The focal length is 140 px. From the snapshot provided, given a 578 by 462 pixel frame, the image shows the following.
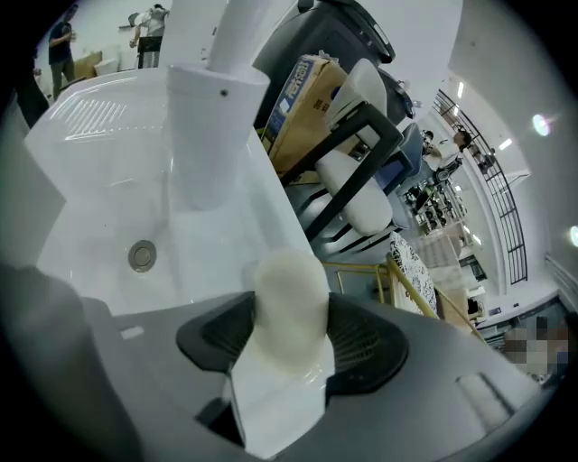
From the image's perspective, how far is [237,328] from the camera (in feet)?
0.219

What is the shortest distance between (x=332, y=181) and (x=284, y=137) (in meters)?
0.359

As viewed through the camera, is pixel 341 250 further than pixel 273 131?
Yes

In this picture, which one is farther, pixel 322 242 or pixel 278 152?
pixel 322 242

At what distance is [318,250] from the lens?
2.798 ft

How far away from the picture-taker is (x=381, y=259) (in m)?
1.129

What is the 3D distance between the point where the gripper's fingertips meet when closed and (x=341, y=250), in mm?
885

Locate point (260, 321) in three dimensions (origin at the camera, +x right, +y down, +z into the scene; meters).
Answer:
(-0.023, 0.068, 0.084)

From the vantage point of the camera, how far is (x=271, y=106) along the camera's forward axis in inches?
22.39

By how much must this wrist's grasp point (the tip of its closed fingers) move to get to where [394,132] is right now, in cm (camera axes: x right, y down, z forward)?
(20.3, -23.6, 8.9)

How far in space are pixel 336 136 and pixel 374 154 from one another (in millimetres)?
110

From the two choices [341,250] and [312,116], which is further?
[341,250]

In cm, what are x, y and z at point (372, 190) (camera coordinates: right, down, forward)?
(33.6, -15.0, 51.7)

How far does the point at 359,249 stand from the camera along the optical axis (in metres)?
1.025

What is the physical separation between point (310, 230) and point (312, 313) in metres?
0.363

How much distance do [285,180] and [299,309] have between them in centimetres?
46.3

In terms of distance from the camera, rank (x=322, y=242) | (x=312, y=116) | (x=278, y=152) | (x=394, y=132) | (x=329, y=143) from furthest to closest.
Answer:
(x=322, y=242)
(x=278, y=152)
(x=312, y=116)
(x=329, y=143)
(x=394, y=132)

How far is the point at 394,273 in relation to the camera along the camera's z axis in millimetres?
223

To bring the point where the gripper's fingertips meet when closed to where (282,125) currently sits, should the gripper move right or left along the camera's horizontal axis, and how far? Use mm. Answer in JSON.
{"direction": "left", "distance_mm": 39}

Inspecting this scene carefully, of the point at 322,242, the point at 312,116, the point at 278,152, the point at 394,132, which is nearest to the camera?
the point at 394,132

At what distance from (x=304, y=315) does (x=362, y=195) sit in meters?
0.463

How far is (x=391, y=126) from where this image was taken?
0.643 feet

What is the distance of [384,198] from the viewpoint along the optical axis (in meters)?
0.554

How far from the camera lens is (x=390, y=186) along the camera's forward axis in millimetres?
582

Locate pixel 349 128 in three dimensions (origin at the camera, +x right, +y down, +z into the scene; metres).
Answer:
(0.131, -0.226, 0.260)

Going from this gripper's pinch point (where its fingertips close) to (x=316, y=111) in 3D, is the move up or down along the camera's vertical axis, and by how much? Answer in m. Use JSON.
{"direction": "up", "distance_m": 0.543}

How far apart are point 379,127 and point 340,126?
0.310 feet
